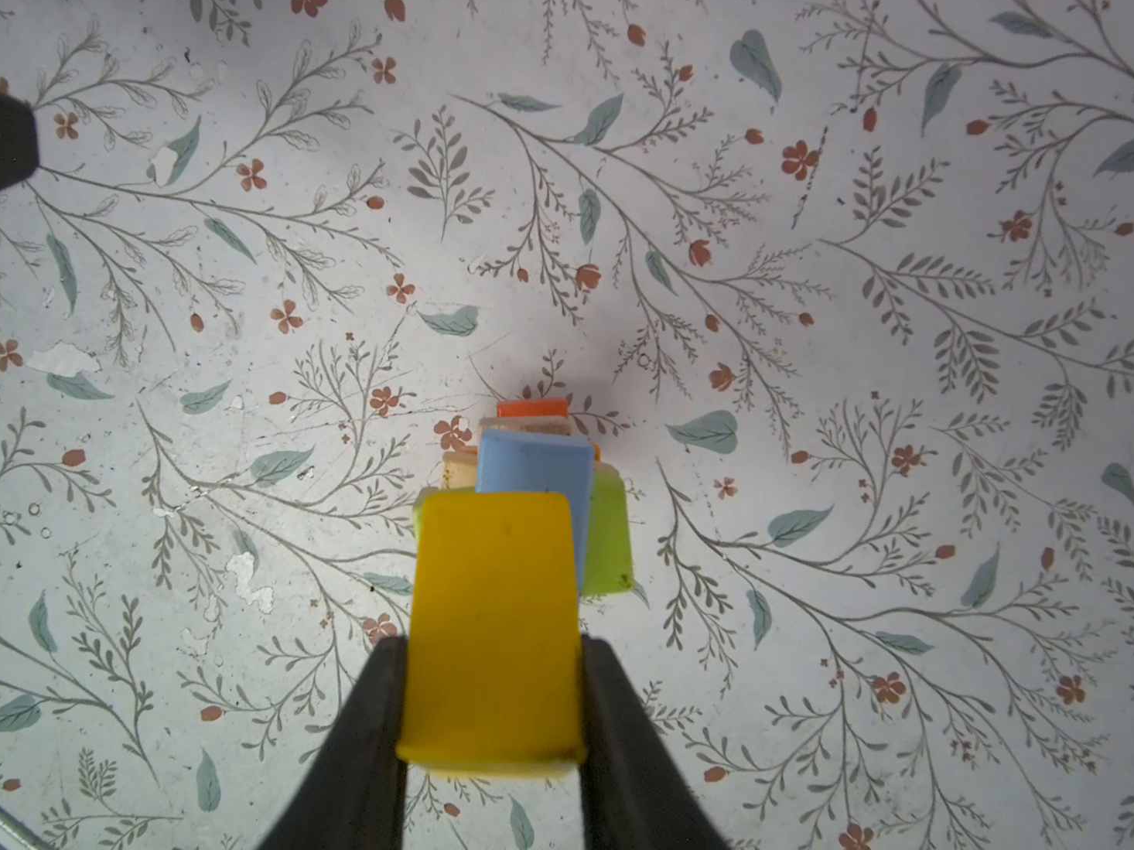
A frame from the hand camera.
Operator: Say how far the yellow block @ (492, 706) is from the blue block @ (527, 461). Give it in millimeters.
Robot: Approx. 54 millimeters
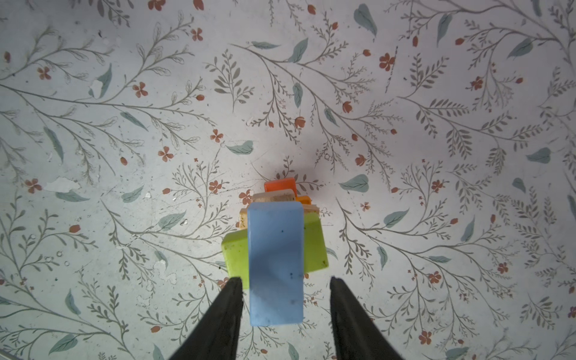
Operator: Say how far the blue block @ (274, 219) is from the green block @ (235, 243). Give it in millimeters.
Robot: Approx. 32 millimeters
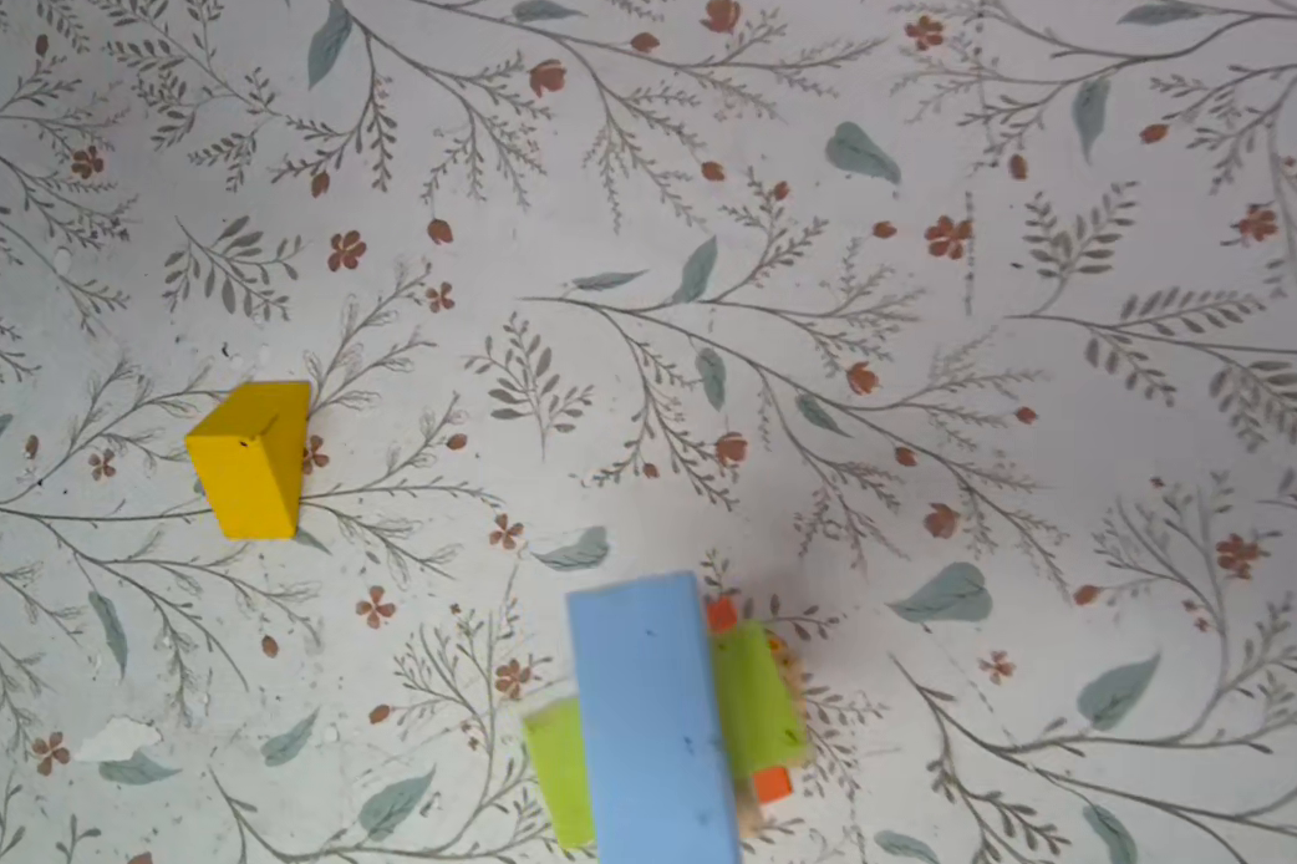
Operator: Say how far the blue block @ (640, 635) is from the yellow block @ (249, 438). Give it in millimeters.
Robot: Approx. 191 millimeters
